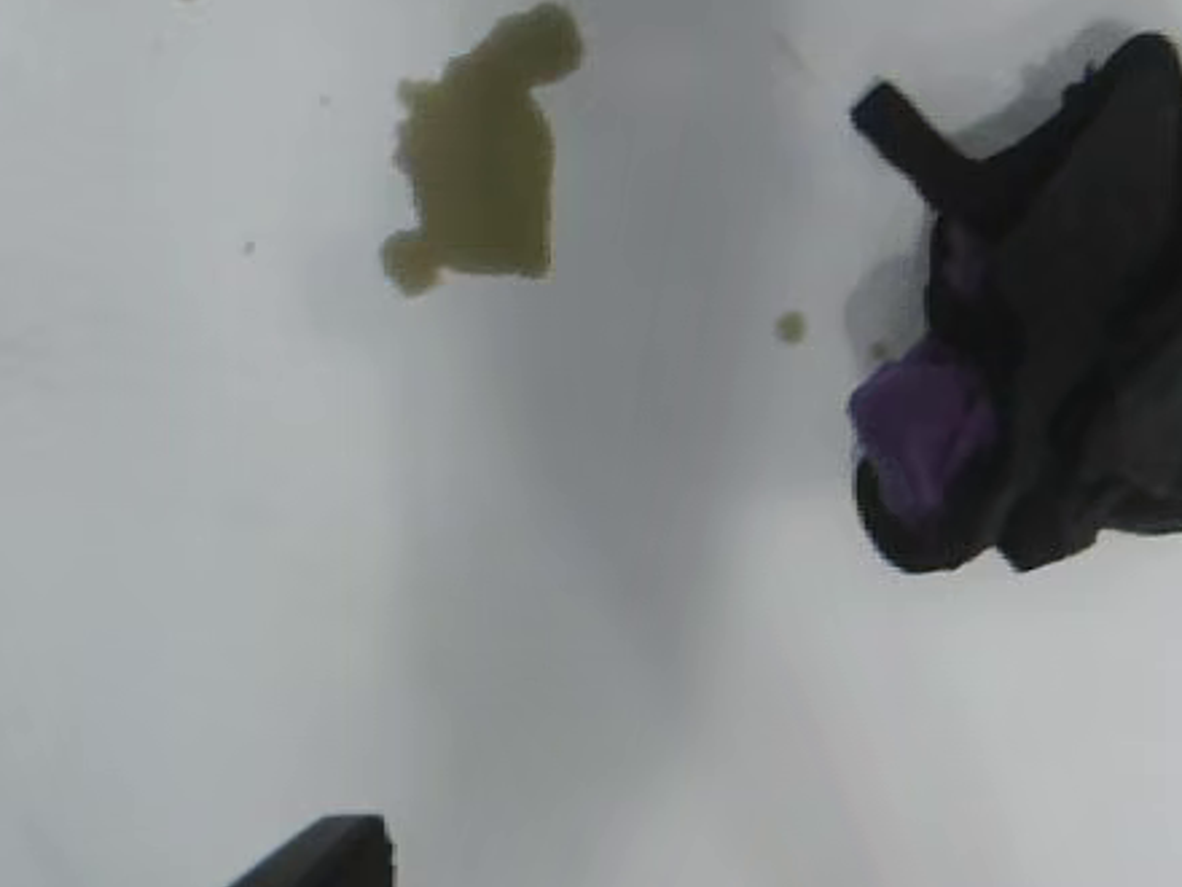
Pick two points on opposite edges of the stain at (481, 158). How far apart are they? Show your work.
Real span ≈ 5.6 cm
Edges: (468, 274), (497, 25)
Apparent span = sqrt((497 - 468)^2 + (274 - 25)^2) = 251 px
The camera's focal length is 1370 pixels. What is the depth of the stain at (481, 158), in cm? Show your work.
Distance from the camera = focal length * real span / apparent span = 1370 * 5.6 / 251 = 30.6 cm
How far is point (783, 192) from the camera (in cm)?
29.3
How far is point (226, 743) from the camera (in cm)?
36.9
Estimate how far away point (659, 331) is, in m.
0.310
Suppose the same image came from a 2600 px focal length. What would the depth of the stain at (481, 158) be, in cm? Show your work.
Distance from the camera = focal length * real span / apparent span = 2600 * 5.6 / 251 = 58.0 cm
